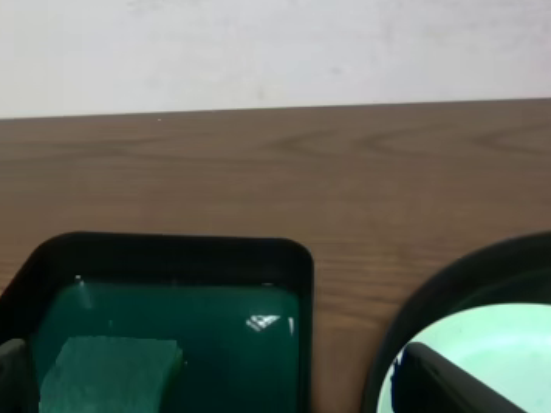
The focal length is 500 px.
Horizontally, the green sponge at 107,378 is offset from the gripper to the left.
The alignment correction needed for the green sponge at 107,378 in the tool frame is 5.6 cm left and 13.2 cm down.
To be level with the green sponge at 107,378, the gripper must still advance 12.2 cm.
